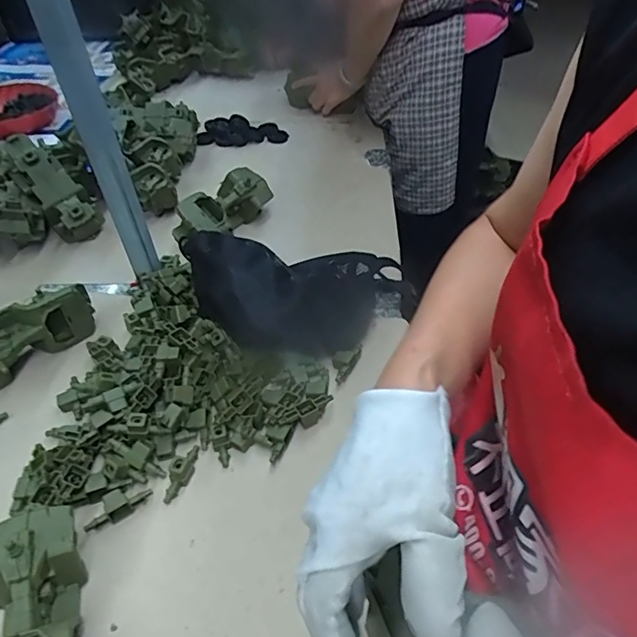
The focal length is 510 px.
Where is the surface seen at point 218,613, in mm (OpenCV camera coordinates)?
(-89, 265, 445)

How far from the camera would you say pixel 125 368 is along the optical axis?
0.64m

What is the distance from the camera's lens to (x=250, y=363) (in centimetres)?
62.2

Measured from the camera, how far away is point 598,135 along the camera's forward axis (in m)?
0.21

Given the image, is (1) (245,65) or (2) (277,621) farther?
(1) (245,65)

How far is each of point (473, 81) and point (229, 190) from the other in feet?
1.78

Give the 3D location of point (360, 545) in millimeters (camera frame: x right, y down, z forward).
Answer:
(19, 105, 228)

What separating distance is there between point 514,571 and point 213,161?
3.177 ft

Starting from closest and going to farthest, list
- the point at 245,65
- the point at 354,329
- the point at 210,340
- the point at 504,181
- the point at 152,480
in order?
the point at 152,480 → the point at 210,340 → the point at 354,329 → the point at 245,65 → the point at 504,181

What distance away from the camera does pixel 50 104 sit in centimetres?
122.9

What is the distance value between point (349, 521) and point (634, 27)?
0.25 metres

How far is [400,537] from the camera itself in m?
0.22

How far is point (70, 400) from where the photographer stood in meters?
0.60

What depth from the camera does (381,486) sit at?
0.764 feet

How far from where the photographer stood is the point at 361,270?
68.9 centimetres

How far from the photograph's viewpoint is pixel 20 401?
0.62 metres

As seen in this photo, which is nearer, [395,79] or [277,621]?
[277,621]

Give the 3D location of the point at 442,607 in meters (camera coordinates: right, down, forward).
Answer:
(0.053, 0.124, 0.213)

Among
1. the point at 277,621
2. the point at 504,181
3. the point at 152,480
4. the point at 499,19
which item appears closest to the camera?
the point at 277,621

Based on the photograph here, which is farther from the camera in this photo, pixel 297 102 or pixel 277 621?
pixel 297 102

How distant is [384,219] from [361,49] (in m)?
0.34

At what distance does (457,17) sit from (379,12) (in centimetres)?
14.2

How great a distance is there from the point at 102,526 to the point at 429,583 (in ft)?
1.30
